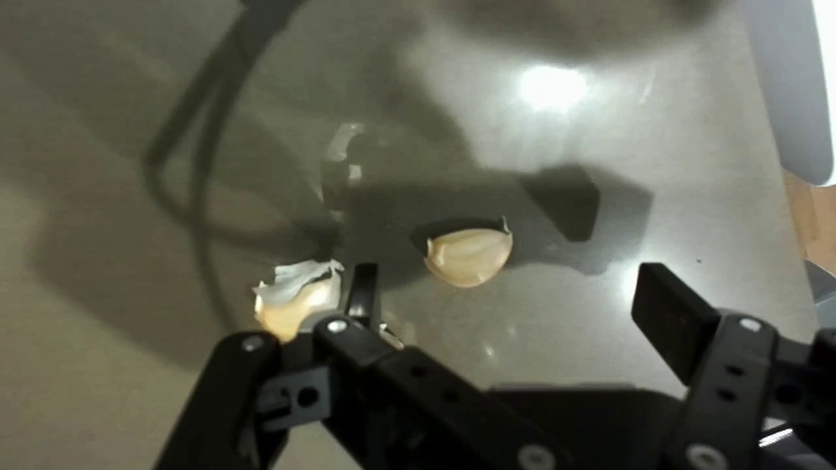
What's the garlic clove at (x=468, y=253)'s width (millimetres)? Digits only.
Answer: 21
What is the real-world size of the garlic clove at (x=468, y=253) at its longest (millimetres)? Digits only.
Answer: 31
